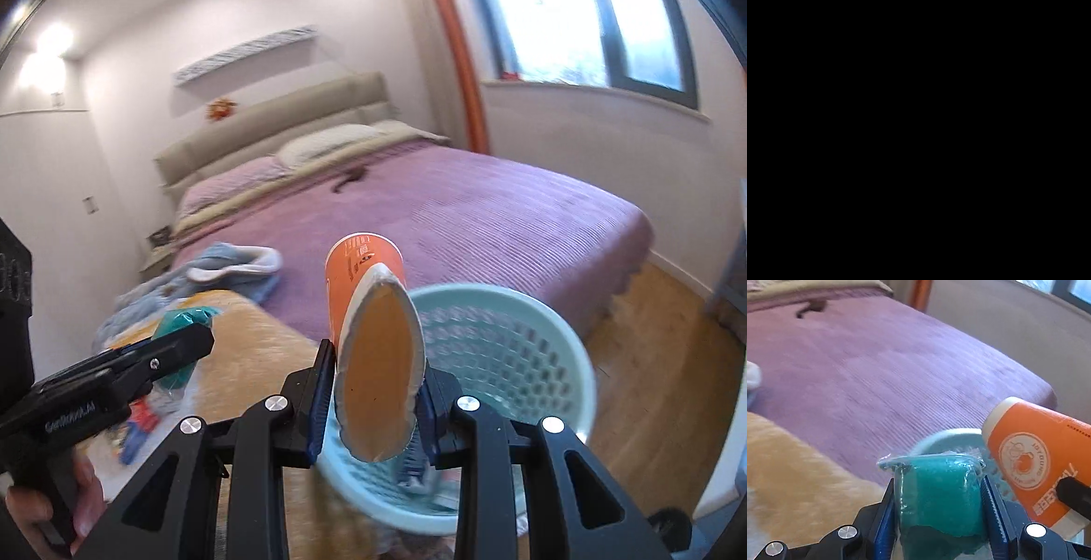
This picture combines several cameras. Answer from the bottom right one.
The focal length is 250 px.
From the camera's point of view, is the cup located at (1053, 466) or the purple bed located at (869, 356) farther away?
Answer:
purple bed
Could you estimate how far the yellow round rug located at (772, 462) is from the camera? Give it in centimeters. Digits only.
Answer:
22.4
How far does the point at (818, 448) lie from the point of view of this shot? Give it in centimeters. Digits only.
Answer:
49.8
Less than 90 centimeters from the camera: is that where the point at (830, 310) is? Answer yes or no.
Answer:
no
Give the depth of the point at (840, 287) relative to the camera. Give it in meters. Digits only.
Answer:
1.425
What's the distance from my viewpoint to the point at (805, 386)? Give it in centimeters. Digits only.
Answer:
65.2
